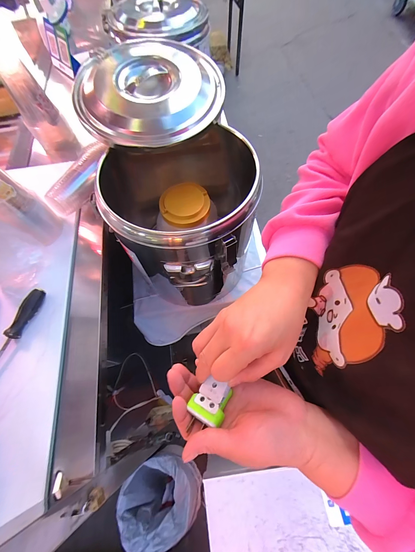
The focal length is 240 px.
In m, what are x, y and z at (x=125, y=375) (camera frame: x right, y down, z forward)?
(-0.388, 0.473, 1.142)

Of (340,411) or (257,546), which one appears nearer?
(340,411)

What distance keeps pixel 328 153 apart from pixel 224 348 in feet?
0.913

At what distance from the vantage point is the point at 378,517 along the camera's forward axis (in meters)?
0.207

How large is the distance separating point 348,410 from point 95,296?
0.624 m

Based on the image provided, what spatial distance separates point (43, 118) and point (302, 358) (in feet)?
2.645

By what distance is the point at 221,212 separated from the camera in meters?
0.847

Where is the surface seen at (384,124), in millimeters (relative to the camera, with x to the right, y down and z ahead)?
(147, -126, 199)

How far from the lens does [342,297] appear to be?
24.4cm

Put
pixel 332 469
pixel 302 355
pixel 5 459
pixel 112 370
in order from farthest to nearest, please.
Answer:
pixel 112 370 → pixel 5 459 → pixel 302 355 → pixel 332 469

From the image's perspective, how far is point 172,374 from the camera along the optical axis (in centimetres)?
26.8

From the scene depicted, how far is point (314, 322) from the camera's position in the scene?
27.7 centimetres

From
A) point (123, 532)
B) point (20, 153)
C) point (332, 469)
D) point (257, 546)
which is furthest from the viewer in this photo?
point (123, 532)

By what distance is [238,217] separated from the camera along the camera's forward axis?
0.418 meters

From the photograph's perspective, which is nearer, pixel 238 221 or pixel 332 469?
pixel 332 469

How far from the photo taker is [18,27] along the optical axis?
51.93 inches

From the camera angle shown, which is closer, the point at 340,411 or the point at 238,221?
the point at 340,411

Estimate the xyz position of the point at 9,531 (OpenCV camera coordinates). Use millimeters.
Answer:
(-187, 242, 227)

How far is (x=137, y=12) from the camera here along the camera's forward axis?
0.718 metres

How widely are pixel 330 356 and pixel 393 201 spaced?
151 mm

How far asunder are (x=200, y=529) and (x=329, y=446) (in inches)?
52.24

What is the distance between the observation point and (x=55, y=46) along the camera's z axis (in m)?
0.792

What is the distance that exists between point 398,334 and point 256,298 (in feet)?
0.389
